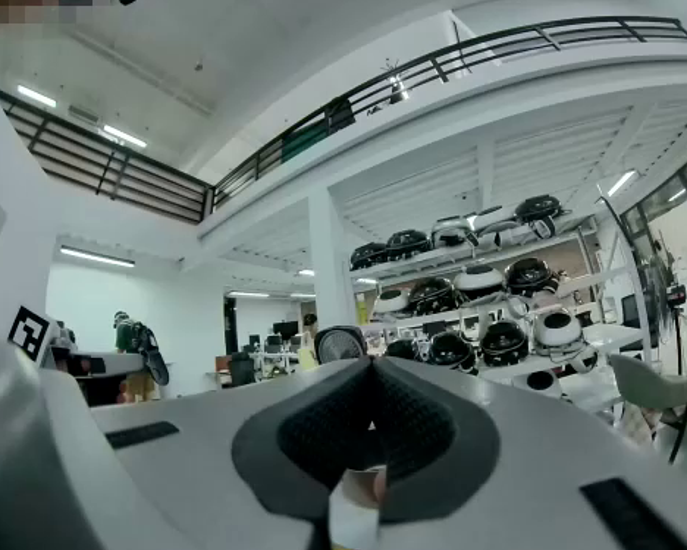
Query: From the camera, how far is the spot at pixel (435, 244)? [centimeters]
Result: 151.9 centimeters
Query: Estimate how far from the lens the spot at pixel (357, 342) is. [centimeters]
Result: 99.7 centimeters
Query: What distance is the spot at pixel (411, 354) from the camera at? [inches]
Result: 67.7 inches
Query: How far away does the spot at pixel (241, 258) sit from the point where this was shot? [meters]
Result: 3.934 meters
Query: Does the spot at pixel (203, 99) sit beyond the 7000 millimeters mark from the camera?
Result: No
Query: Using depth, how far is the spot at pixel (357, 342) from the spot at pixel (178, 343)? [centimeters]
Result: 444.1 centimeters
